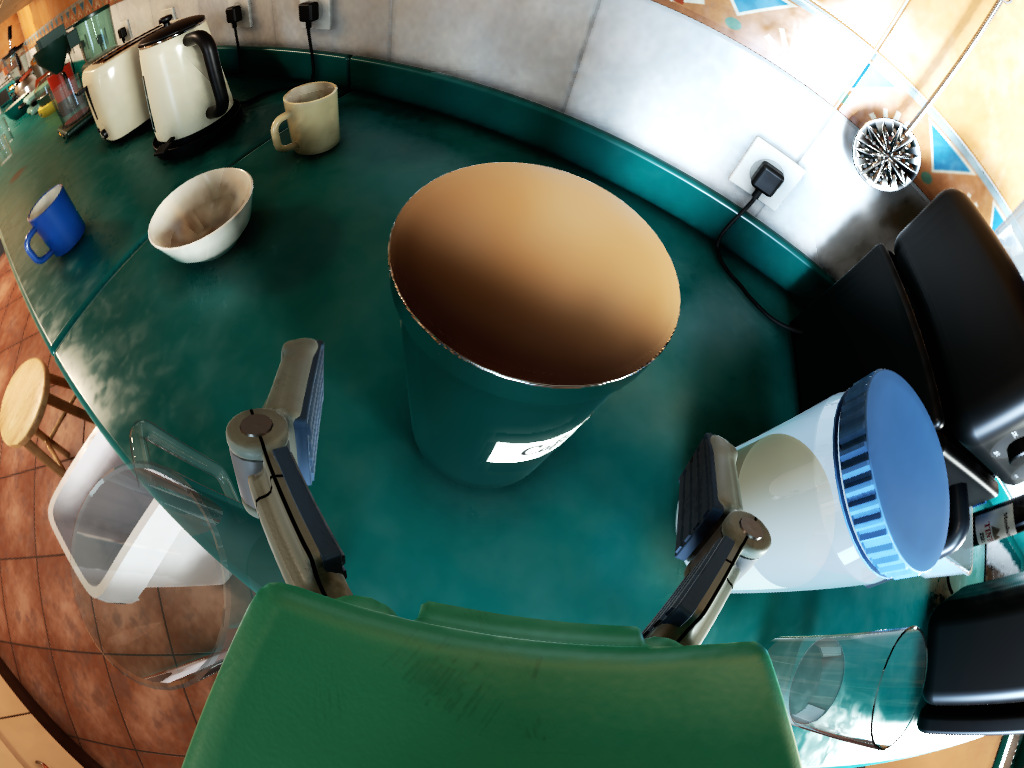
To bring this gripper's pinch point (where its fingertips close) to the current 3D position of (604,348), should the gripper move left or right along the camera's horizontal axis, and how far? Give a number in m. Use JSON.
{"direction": "right", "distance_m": 0.033}

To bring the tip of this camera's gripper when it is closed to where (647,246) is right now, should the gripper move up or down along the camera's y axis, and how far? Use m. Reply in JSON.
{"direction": "up", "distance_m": 0.077}

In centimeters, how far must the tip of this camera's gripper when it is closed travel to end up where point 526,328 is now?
3.5

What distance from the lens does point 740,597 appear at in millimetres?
314

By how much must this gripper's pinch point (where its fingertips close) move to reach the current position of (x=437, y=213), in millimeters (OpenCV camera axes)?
(-34, -84, 34)

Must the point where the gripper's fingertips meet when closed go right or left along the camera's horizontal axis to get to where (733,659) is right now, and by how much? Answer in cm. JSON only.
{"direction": "right", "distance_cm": 2.9}

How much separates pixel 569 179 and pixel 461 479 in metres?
0.222

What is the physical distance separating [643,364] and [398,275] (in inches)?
3.86

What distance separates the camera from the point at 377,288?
384 millimetres

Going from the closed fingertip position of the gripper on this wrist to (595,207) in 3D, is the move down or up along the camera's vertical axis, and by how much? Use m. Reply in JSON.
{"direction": "up", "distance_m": 0.098}

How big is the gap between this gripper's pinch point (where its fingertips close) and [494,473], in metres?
0.149

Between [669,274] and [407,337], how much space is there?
12.3 cm

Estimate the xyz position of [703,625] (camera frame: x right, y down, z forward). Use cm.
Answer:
(3.9, 5.0, 6.6)

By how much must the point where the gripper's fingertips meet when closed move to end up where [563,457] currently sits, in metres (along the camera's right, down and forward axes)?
(0.044, 0.054, 0.219)

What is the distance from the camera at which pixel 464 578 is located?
0.287 meters

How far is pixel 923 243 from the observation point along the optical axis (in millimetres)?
247

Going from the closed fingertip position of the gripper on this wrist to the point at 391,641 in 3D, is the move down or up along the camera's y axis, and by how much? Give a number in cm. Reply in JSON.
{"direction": "down", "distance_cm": 1.7}

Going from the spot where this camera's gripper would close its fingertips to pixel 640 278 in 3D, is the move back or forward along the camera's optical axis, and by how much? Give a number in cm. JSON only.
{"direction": "forward", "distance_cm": 3.9}

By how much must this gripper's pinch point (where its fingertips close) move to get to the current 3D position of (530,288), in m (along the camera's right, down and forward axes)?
(0.006, -0.047, 0.024)

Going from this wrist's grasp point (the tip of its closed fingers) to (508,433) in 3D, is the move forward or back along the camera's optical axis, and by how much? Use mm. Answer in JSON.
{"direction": "forward", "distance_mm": 63}
